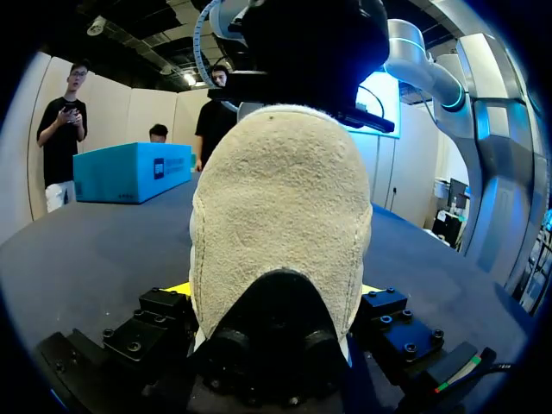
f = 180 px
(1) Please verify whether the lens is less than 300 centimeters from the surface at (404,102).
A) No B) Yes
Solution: B) Yes
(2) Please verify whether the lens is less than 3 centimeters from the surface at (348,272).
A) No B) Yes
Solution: A) No
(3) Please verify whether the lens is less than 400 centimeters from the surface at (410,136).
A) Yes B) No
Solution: A) Yes
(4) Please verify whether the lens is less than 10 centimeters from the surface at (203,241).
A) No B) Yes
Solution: B) Yes
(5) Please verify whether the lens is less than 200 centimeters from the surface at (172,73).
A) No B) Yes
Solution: A) No
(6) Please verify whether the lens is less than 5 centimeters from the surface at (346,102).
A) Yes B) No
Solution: B) No
